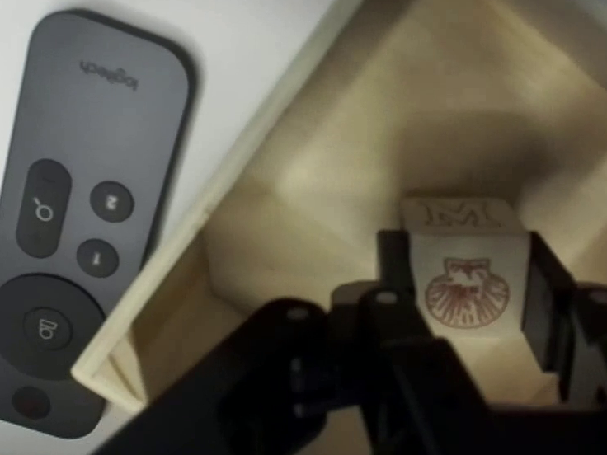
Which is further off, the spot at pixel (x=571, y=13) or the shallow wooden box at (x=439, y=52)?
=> the shallow wooden box at (x=439, y=52)
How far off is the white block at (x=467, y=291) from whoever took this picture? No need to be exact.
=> 15cm
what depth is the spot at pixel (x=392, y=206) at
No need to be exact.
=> 18cm
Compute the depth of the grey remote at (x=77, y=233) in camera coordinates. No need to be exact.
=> 19cm
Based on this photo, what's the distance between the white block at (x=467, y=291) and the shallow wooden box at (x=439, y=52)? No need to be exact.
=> 7cm
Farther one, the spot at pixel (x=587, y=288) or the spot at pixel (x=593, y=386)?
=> the spot at pixel (x=587, y=288)
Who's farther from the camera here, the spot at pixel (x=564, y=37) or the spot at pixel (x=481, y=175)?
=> the spot at pixel (x=481, y=175)
